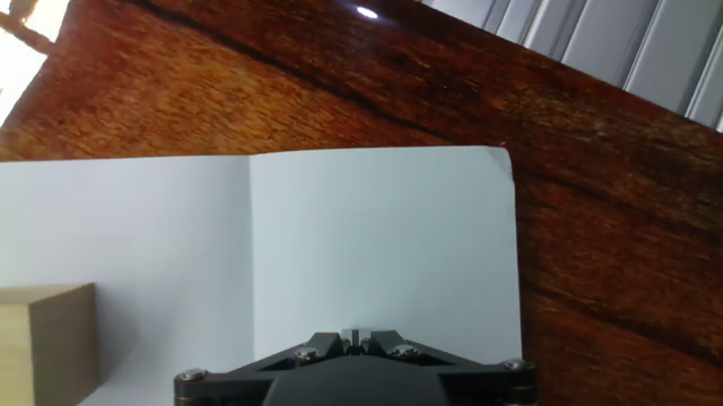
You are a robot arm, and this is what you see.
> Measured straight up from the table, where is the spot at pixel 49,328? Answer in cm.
Its height is 4.4 cm.
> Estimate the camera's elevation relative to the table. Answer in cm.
It's 28.6 cm up.
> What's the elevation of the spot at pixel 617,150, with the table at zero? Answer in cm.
Its height is 0.0 cm.
